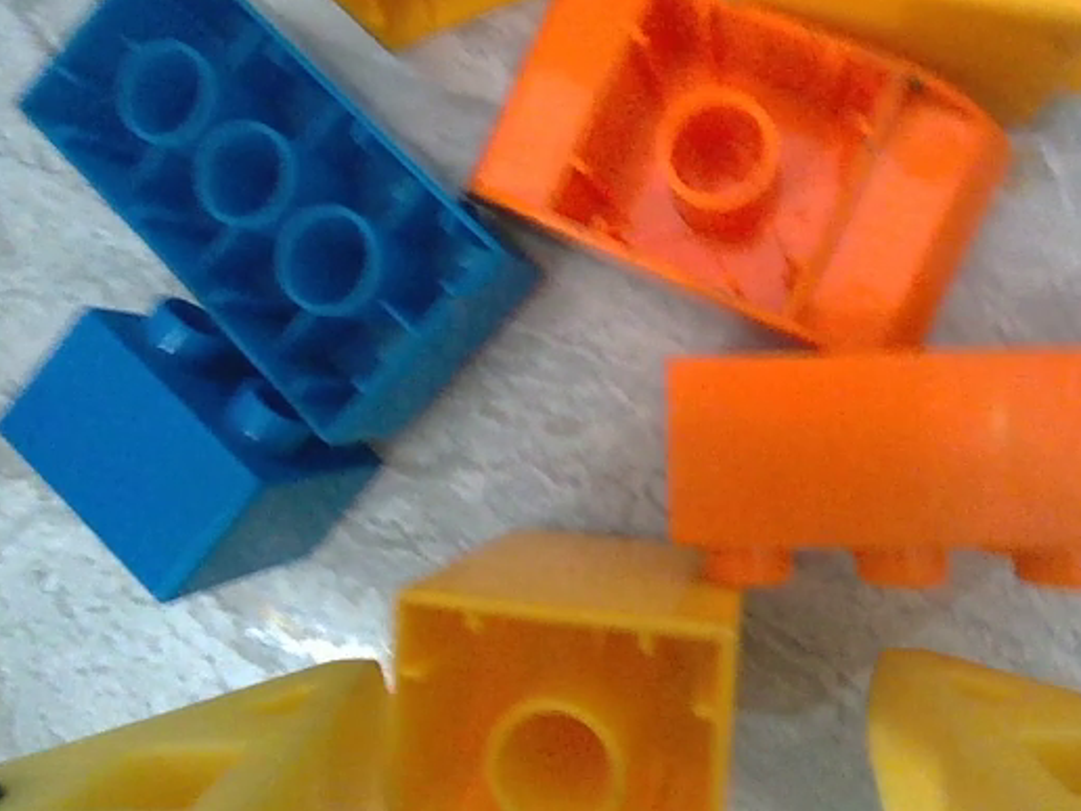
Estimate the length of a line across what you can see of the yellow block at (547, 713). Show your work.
True size ≈ 3.1 cm
Edge pixels: (397, 705), (730, 723)
Apparent size = √((730 − 397)² + (723 − 705)²) = 333 px
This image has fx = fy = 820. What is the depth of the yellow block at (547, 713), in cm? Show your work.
Distance = focal length × true size / apparent size = 820 × 3.1 / 333 = 7.6 cm
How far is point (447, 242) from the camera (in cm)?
10.3
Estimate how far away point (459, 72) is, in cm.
12.1
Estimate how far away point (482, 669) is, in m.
0.081
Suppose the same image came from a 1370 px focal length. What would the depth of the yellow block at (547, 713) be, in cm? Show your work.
Distance = focal length × true size / apparent size = 1370 × 3.1 / 333 = 12.8 cm
